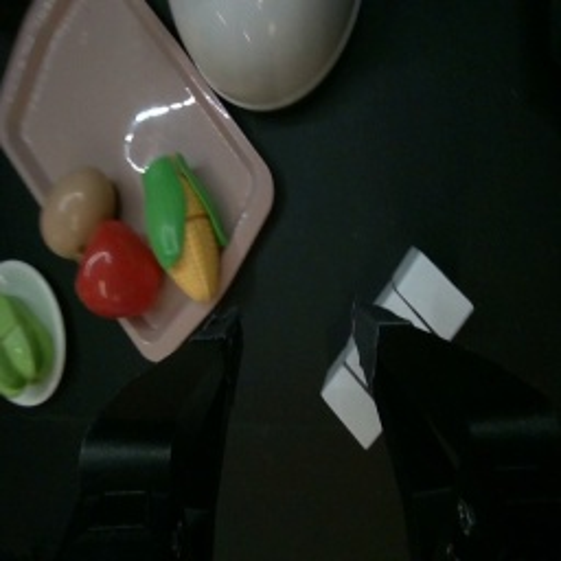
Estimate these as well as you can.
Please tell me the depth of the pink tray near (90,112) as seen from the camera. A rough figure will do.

276 mm from the camera.

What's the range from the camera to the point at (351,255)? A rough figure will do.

It's about 223 mm away.

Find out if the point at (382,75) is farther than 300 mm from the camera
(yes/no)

no

